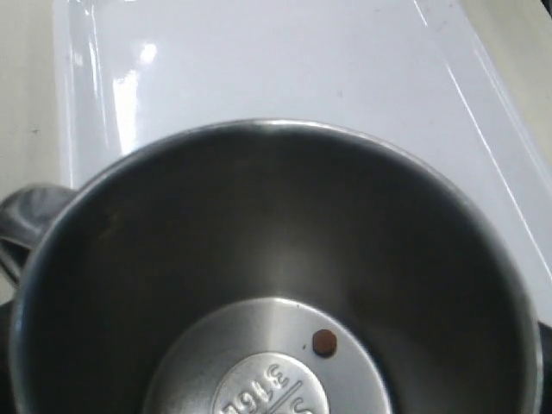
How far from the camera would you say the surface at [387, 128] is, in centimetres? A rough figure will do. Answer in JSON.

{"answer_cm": 18}

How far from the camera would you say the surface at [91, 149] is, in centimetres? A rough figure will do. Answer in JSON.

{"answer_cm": 16}

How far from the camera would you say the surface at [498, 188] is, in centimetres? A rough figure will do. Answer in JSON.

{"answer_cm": 17}

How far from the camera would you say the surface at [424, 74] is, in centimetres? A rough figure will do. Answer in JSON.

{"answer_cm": 20}

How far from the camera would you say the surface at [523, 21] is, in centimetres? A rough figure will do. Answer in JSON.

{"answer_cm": 22}

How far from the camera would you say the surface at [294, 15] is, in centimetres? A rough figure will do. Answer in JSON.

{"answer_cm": 20}

